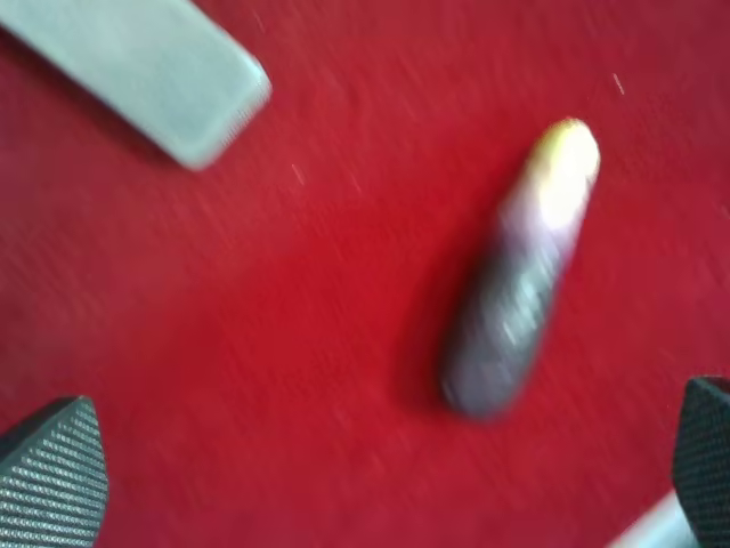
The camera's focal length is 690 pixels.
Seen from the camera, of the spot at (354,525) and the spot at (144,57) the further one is the spot at (354,525).
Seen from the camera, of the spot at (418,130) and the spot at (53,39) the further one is the spot at (418,130).
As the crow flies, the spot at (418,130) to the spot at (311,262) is three inches.
